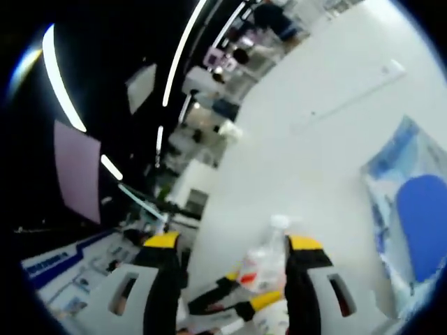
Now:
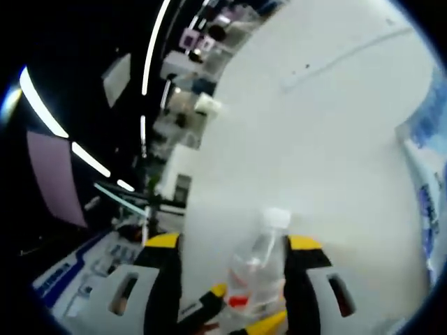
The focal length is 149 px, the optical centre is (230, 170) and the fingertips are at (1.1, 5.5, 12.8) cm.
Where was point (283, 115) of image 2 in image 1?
[291, 151]
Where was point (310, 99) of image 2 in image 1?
[313, 140]
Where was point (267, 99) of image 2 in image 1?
[281, 136]
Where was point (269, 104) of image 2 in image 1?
[282, 140]
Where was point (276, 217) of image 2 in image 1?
[278, 223]
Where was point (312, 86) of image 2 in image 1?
[316, 129]
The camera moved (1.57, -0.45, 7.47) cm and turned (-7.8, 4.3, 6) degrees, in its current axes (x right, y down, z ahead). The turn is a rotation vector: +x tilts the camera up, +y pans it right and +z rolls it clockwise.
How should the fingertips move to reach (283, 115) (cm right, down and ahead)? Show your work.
In image 1: (291, 151)
Lens distortion: too large to triangulate
Depth ≈ 20.8 cm
Right of the camera ≈ 8.1 cm
Down from the camera ≈ -8.5 cm
From the fingertips = (right, down, depth) - fingertips = (8.1, -8.5, 20.8) - (1.1, 5.5, 12.8) = (7.0, -14.0, 8.0) cm
Between the fingers? no
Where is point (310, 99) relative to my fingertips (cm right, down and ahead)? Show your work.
In image 1: (313, 140)
Lens distortion: too large to triangulate
Depth ≈ 16.4 cm
Right of the camera ≈ 10.9 cm
Down from the camera ≈ -9.7 cm
From the fingertips = (right, down, depth) - fingertips = (10.9, -9.7, 16.4) - (1.1, 5.5, 12.8) = (9.8, -15.2, 3.6) cm
Between the fingers? no
